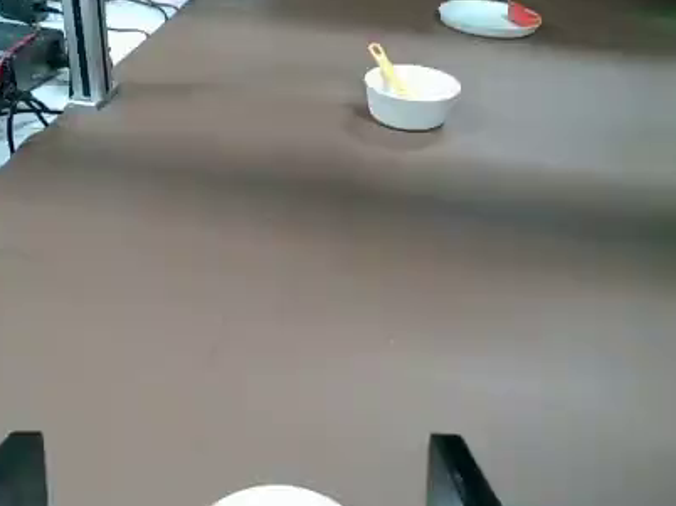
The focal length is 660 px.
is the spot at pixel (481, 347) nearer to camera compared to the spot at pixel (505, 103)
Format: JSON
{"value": true}

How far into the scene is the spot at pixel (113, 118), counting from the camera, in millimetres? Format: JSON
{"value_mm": 781}

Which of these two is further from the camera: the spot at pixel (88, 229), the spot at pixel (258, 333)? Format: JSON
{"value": "spot at pixel (88, 229)"}

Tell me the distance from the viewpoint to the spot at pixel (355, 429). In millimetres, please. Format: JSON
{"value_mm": 435}

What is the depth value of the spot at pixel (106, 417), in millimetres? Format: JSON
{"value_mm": 419}

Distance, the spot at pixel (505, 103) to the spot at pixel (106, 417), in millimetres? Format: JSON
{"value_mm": 691}

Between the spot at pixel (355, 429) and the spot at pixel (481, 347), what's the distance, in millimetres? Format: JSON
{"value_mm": 131}

